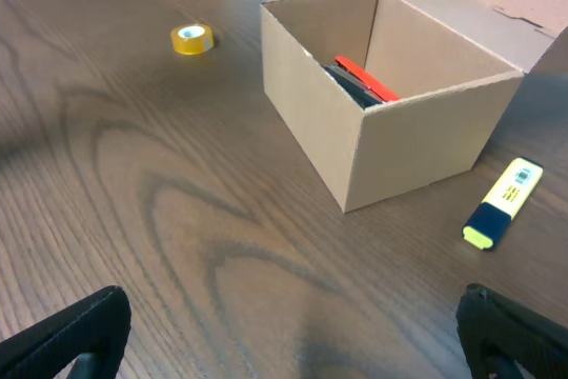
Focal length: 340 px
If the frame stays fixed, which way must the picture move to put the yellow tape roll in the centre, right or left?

right

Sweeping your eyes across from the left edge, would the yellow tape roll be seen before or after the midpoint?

before

